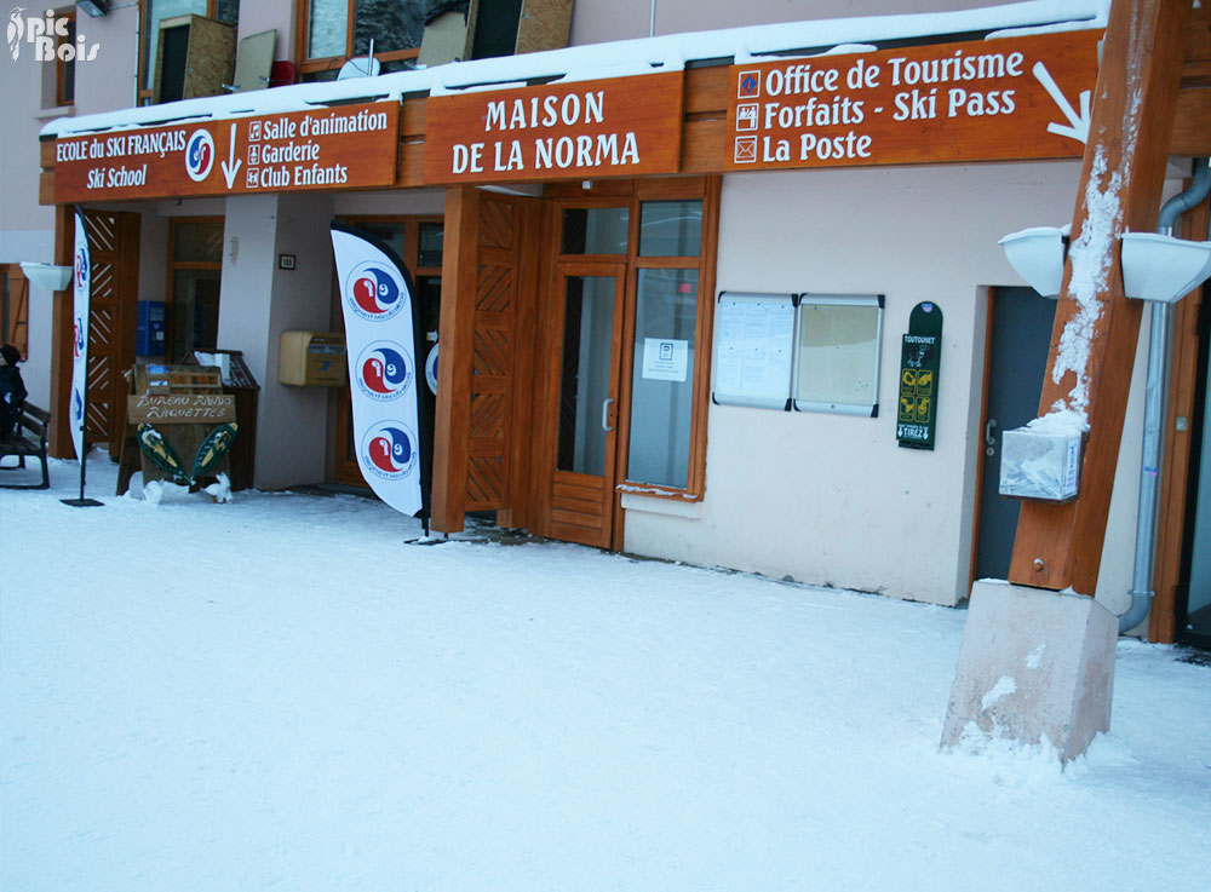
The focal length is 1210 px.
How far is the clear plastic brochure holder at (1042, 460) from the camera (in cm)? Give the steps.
Opposite edges: (1000, 464), (1082, 464)
Real span ≈ 29.1 cm
Span in the image = 1082 − 1000 = 82 px
Distance from the camera = focal length × real span ÷ span in the image = 1210 × 29.1 ÷ 82 = 429.4 cm
